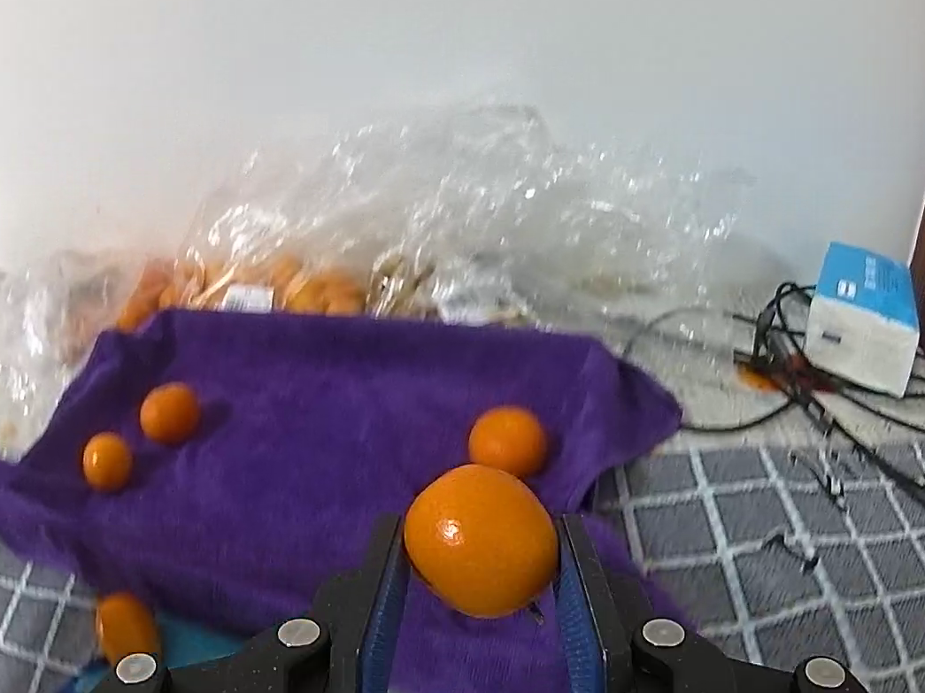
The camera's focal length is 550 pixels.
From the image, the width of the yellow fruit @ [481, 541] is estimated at 2.8 centimeters.
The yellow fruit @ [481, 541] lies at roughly 10.0 centimeters from the camera.
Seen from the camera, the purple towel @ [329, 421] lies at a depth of 31.8 centimeters.
